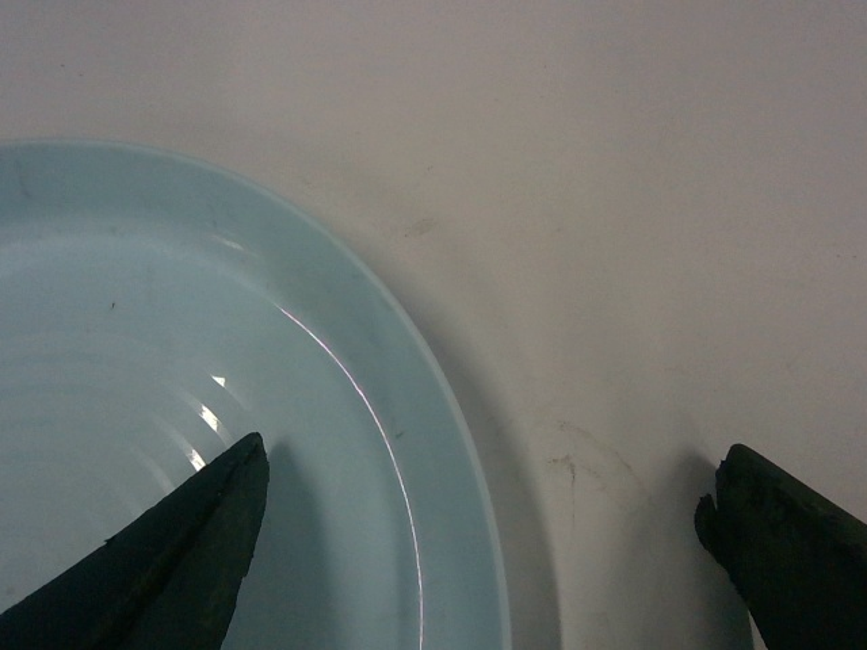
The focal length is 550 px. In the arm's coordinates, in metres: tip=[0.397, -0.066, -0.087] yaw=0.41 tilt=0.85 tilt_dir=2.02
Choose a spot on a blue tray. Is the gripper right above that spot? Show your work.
Blue tray: pixel (178, 408)
Where the gripper would land: (488, 460)
Offset right in the image ≈ -0.060 m
Offset up in the image ≈ 0.009 m
Image right, in the arm's axes = (cos(yaw), sin(yaw)) = (cos(0.41), sin(0.41)) = (0.917, 0.399)
Image up, in the arm's axes = (-sin(yaw), cos(yaw)) = (-0.399, 0.917)
Move = offset right × image right + offset up × image up = -0.060 × (0.917, 0.399) + 0.009 × (-0.399, 0.917) = (-0.059, -0.016) m
New position = tip + move = (0.397, -0.066) + (-0.059, -0.016) = (0.338, -0.082) m
Distance to move = √((-0.059)² + (-0.016)²) = 0.061 m
Lined up (within 0.02 m)? 0.061 ≥ 0.02, so no
